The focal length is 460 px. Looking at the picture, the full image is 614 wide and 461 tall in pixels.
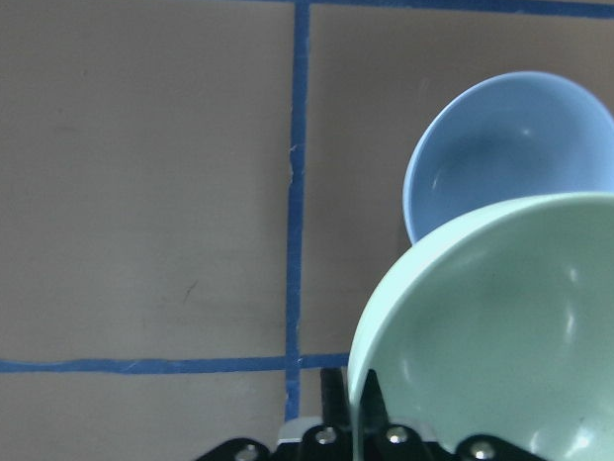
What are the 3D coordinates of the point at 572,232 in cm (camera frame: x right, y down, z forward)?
(9.4, 0.1, 16.0)

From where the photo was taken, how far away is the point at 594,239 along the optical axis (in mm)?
160

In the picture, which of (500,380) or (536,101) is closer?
(500,380)

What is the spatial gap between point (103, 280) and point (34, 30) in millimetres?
161

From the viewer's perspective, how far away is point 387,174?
309mm

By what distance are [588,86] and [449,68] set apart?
0.100 meters

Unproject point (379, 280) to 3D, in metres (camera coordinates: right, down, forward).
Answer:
(0.050, 0.035, 0.319)

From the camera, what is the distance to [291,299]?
12.45 inches

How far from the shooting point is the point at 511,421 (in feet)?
0.624

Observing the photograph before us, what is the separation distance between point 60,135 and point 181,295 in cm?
12.7

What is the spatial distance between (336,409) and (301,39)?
23.9 cm

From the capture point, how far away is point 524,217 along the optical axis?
0.157 metres

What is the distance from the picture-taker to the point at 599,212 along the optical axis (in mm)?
148

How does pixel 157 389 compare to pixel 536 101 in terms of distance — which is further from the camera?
pixel 157 389

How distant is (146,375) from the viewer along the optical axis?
0.315 metres

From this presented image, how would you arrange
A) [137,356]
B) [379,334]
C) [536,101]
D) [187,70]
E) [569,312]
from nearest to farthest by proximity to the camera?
[379,334]
[569,312]
[536,101]
[187,70]
[137,356]

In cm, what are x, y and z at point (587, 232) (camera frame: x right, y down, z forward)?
(9.8, 0.1, 15.8)

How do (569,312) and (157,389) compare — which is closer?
(569,312)

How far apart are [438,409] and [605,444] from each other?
6.5cm

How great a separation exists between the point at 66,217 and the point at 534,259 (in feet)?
0.895

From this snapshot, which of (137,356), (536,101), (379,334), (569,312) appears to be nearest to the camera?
(379,334)

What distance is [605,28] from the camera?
30.8cm

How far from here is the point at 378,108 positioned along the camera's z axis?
0.303 m
